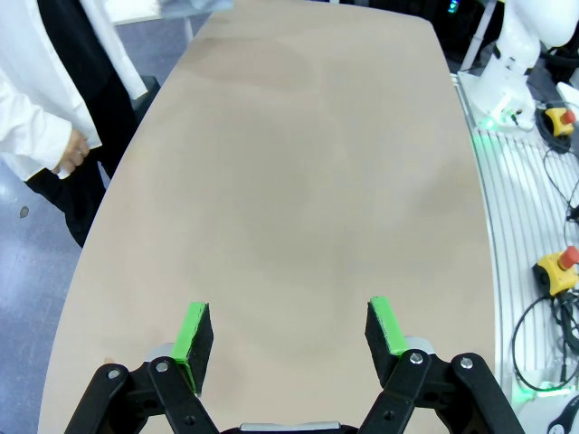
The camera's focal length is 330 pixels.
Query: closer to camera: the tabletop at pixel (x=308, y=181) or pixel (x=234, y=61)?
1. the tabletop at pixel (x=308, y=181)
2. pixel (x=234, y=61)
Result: 1.
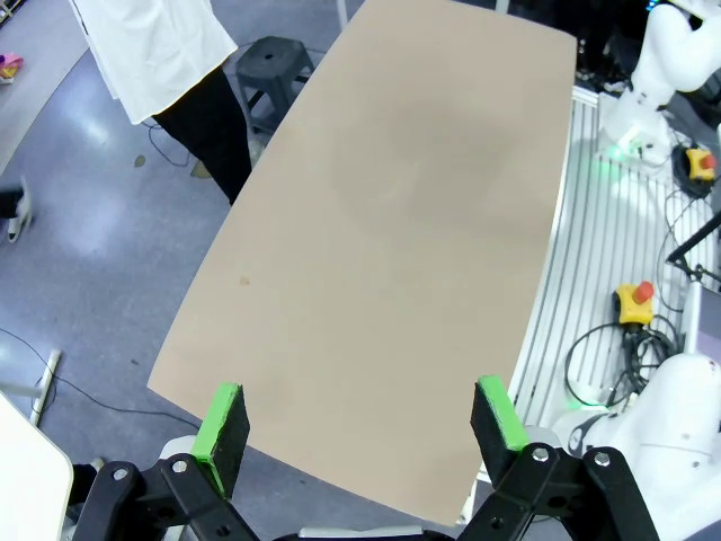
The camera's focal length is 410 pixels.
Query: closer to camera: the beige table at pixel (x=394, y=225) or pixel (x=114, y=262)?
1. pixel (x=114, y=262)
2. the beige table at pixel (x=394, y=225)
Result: 2.
